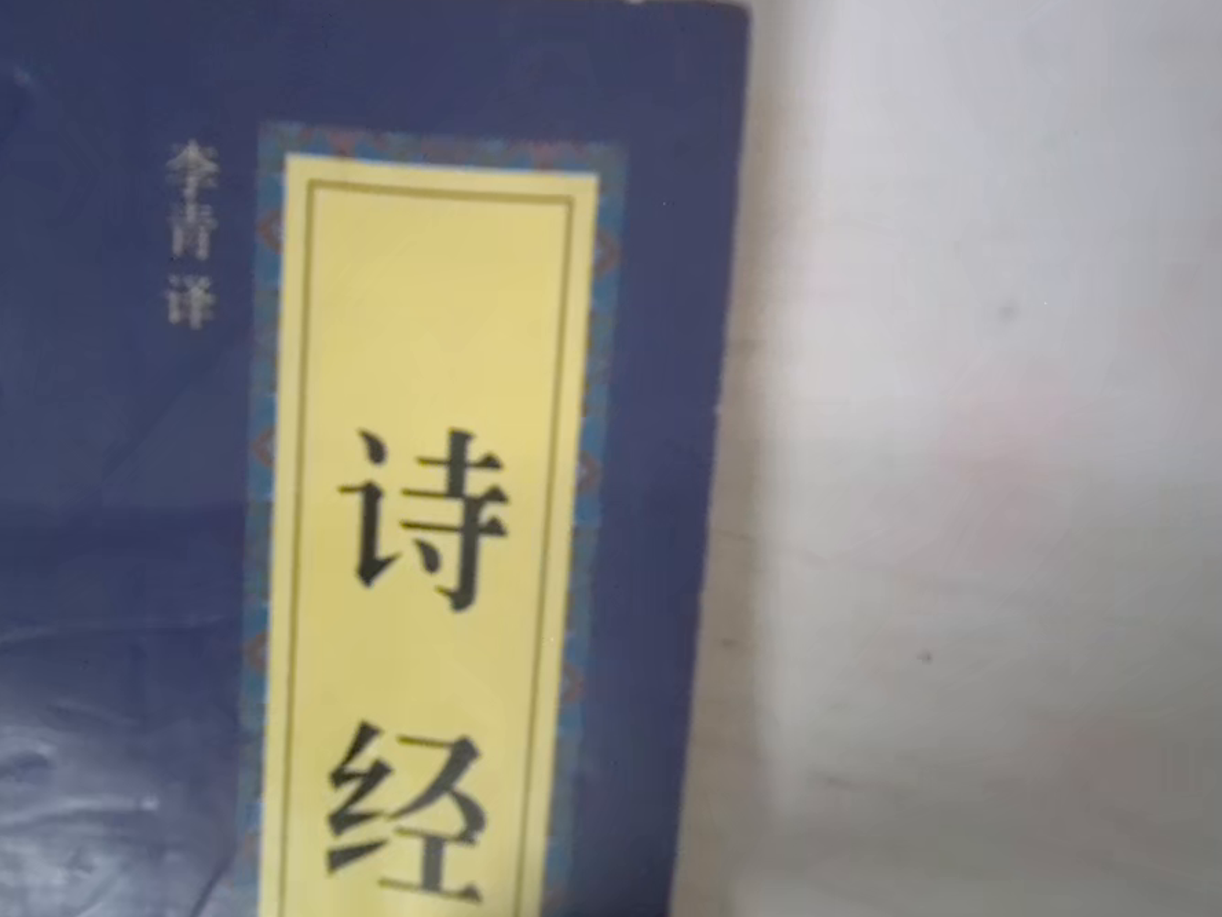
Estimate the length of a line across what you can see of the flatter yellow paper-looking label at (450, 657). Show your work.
Real size: about 2.9 cm
Opposite edges: (268, 647), (561, 664)
Size in pixels = sqrt((561 - 268)^2 + (664 - 647)^2) = 293 px
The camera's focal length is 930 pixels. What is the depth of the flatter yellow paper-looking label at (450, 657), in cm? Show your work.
Distance = focal length * real size / size in pixels = 930 * 2.9 / 293 = 9.2 cm
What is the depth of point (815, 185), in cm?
8.0
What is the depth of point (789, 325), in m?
0.08
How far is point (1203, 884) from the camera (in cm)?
7.0
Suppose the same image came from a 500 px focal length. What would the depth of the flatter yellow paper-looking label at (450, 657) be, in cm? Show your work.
Distance = focal length * real size / size in pixels = 500 * 2.9 / 293 = 4.9 cm
